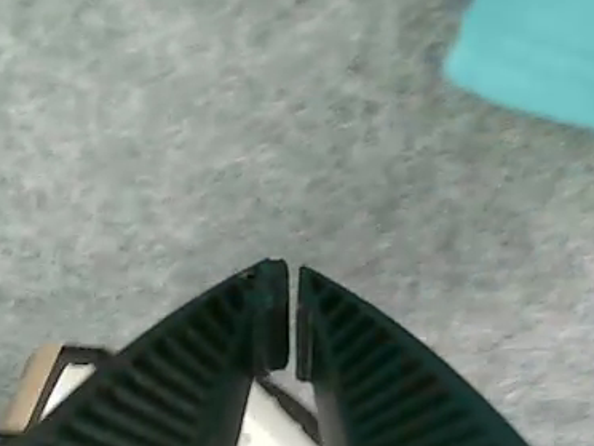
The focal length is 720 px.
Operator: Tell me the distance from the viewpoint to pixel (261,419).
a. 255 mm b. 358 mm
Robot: a. 255 mm
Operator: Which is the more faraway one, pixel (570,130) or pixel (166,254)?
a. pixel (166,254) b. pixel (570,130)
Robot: a. pixel (166,254)
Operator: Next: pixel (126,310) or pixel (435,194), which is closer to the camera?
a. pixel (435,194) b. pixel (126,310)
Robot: a. pixel (435,194)
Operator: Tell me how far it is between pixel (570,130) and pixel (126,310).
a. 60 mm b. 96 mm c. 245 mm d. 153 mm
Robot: d. 153 mm
